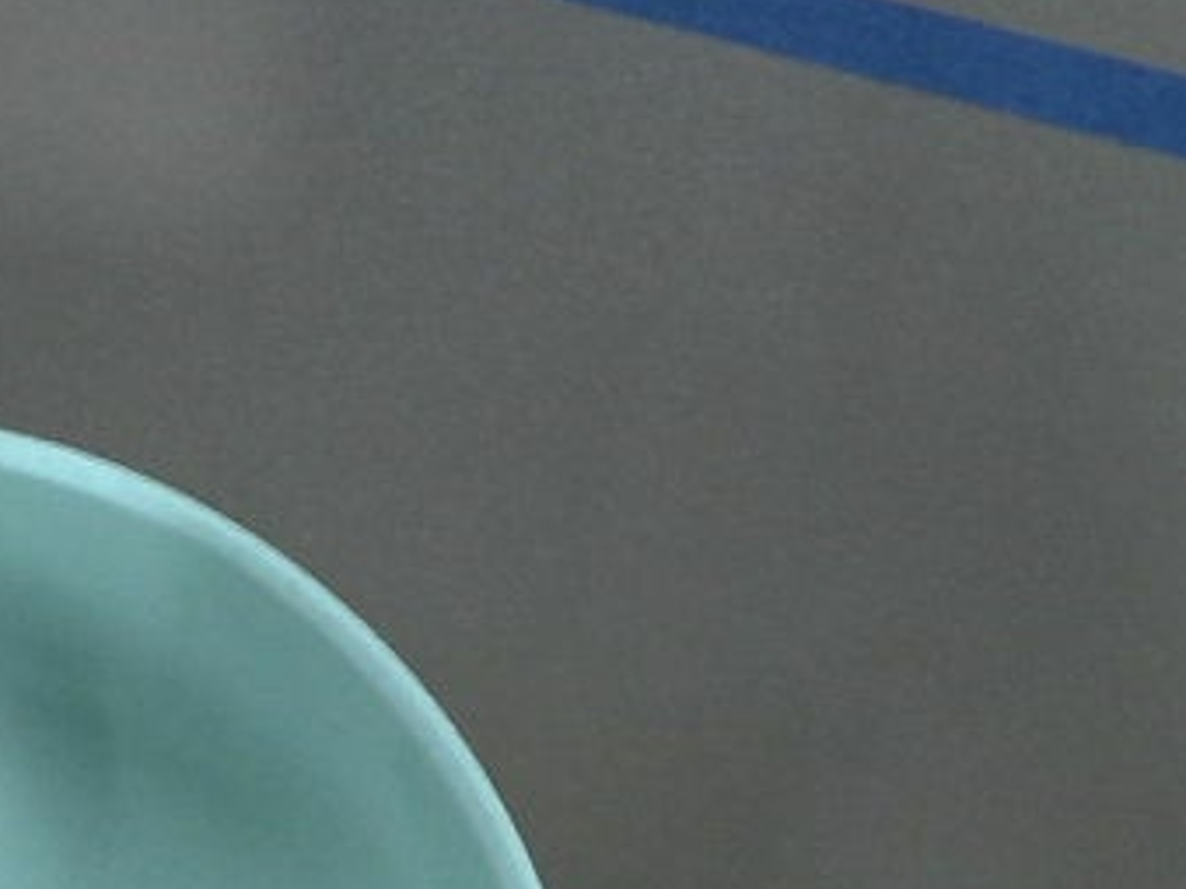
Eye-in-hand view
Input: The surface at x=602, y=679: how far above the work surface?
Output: 0.0 inches
